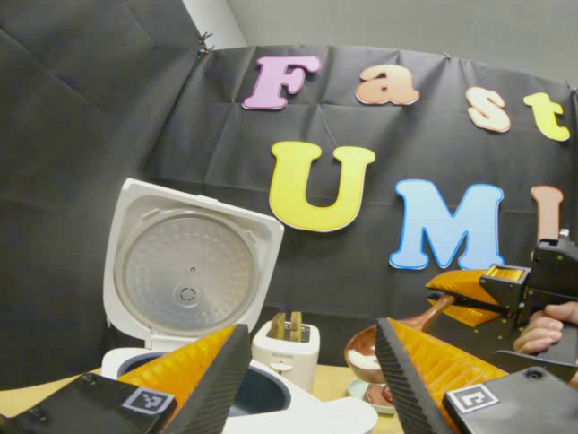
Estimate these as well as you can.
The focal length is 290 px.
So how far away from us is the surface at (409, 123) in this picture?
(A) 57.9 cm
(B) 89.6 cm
B
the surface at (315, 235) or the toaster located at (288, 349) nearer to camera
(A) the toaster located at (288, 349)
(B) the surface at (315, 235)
A
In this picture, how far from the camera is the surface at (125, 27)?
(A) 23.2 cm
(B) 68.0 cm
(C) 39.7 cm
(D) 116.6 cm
B
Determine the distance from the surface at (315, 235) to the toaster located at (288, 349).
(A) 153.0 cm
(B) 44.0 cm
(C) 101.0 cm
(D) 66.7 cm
B
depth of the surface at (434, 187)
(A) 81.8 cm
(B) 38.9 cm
A
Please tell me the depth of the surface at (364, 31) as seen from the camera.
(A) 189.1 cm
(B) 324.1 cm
A
